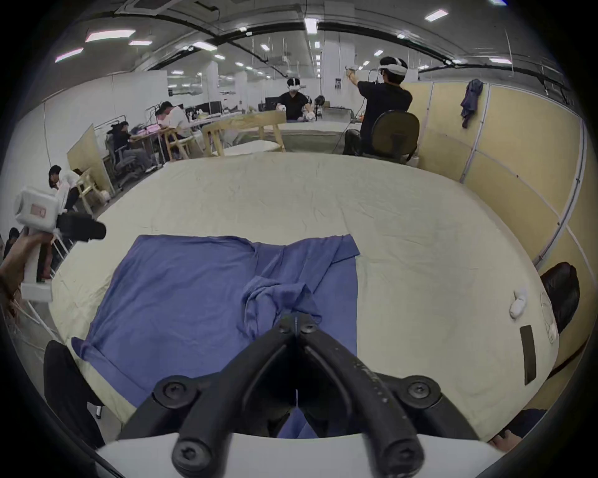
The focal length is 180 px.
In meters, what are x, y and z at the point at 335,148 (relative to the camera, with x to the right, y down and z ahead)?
(0.385, -0.976, 1.708)

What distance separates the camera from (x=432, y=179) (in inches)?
28.50

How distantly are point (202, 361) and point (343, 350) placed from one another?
0.773ft

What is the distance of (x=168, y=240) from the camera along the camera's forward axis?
0.371 m

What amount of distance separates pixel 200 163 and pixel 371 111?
1273mm

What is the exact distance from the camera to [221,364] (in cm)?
18.8

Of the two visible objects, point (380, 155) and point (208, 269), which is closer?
point (208, 269)

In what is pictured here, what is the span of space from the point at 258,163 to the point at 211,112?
252.09 inches

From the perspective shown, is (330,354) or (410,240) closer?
(330,354)

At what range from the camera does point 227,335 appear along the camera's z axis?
0.222 meters

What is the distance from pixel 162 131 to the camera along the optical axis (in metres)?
2.112

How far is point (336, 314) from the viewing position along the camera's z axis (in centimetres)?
24.8

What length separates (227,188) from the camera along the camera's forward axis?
565mm

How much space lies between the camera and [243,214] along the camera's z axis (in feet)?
1.461

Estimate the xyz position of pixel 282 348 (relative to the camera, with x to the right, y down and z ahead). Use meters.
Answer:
(-0.008, 0.050, 0.071)

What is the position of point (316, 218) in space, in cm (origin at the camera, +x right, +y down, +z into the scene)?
(4.2, -5.2, 43.2)

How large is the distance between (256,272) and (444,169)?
2006 millimetres

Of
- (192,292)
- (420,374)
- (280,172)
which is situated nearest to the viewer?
(420,374)

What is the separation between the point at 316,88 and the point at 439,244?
255.89 inches

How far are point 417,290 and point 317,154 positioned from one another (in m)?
0.818

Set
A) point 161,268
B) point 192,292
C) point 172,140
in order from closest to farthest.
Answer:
point 192,292
point 161,268
point 172,140

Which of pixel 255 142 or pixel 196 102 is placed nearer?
pixel 255 142

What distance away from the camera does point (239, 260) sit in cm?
33.1
